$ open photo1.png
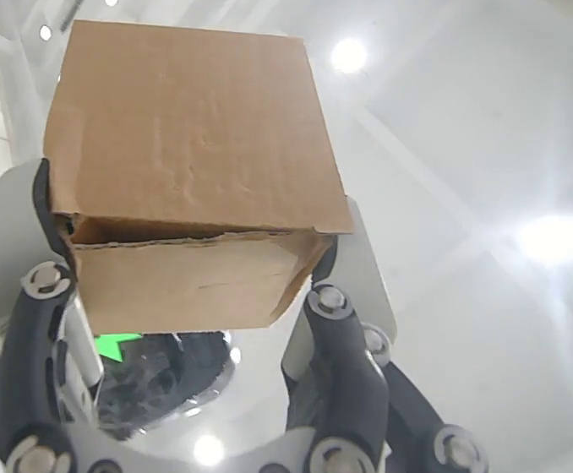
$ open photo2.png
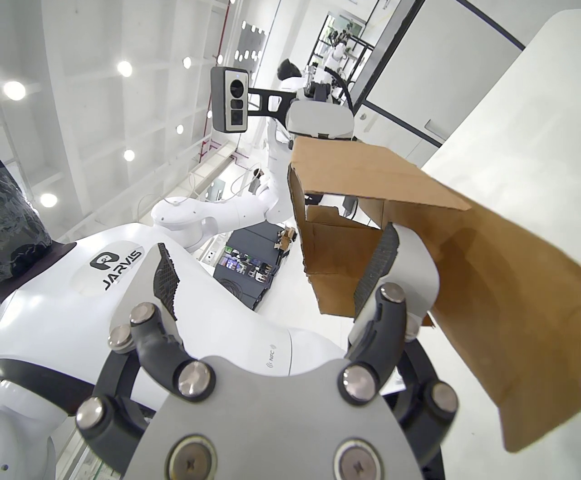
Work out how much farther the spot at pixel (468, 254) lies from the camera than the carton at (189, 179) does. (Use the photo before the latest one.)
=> Something like 609 cm.
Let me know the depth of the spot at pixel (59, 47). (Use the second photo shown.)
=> I'd estimate 258 cm.
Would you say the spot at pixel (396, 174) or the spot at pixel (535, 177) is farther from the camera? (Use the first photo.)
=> My answer is the spot at pixel (396, 174).
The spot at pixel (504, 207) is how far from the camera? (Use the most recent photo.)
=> Around 33 cm.
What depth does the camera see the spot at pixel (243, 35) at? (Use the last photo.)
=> 574 cm or so.
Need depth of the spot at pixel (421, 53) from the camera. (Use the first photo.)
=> 645 cm, roughly.
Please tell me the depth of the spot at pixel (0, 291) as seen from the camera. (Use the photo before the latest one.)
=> I'd say 8 cm.
